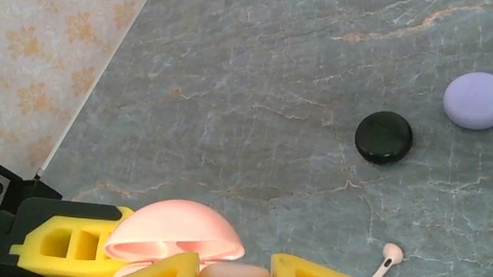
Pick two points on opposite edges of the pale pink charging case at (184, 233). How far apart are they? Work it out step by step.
Actual size ~ 4.2 cm
Edges: (106, 244), (233, 227)
Size in the image = sqrt((233 - 106)**2 + (244 - 227)**2) = 128 px
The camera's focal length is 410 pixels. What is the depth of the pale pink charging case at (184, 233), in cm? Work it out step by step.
Depth = focal length * actual size / size in the image = 410 * 4.2 / 128 = 13.5 cm
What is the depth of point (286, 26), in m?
0.495
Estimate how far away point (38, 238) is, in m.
0.148
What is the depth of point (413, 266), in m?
0.319
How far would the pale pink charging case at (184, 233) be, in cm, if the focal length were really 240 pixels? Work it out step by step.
Depth = focal length * actual size / size in the image = 240 * 4.2 / 128 = 7.9 cm
